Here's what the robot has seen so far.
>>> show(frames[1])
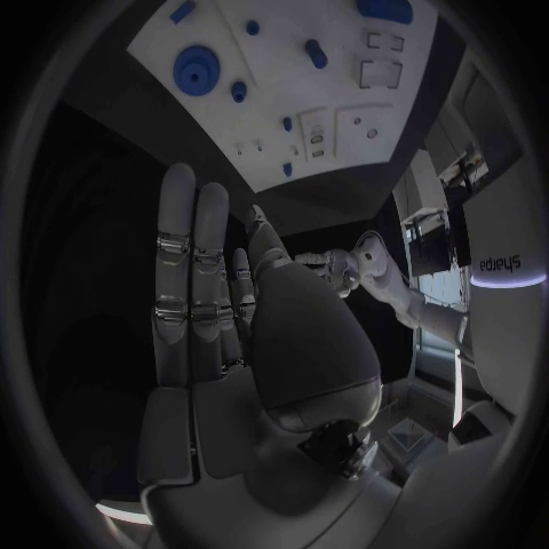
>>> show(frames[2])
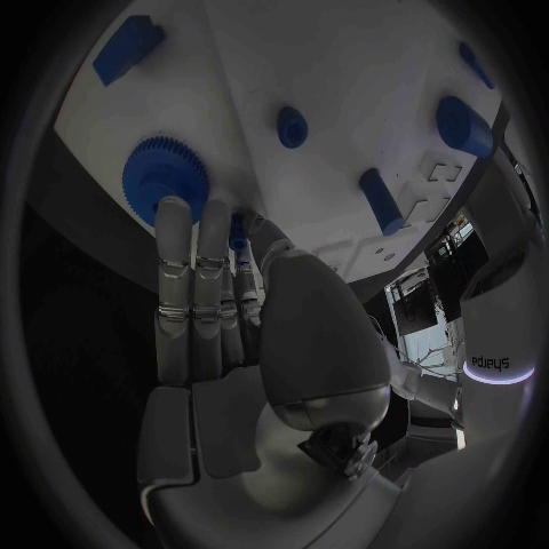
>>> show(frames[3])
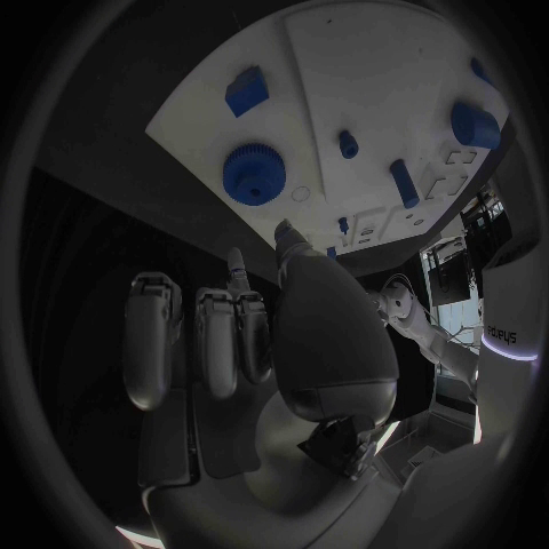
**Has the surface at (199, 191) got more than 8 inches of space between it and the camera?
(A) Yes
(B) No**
(B)

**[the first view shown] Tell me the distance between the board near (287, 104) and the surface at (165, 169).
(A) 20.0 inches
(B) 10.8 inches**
(B)

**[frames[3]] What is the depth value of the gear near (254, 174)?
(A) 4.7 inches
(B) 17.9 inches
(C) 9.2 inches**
(A)

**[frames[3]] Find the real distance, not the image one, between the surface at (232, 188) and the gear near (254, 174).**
1.0 inches.

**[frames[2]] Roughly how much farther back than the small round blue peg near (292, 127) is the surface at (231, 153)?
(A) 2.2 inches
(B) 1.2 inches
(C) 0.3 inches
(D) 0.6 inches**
(B)

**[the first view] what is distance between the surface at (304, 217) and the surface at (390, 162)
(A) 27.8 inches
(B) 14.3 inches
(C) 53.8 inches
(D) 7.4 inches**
(B)

